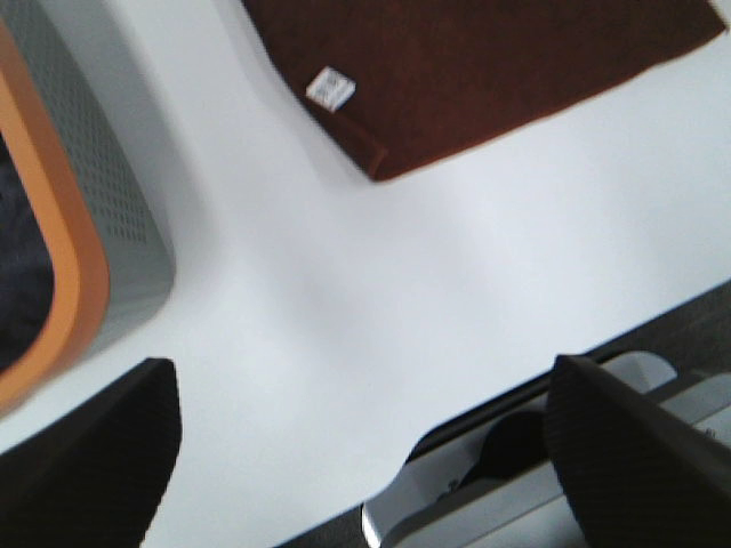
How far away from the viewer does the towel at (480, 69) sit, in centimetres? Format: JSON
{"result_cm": 43.1}
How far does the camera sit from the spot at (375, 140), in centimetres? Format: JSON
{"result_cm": 39.1}
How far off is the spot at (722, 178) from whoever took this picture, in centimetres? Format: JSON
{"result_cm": 44.2}
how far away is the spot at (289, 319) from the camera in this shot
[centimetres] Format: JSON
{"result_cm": 40.6}
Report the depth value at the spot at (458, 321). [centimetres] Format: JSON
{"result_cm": 41.6}
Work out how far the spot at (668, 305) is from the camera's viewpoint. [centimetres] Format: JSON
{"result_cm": 43.1}
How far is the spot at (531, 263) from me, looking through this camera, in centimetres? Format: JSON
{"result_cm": 42.4}
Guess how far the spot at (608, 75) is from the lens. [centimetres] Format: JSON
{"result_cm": 43.8}
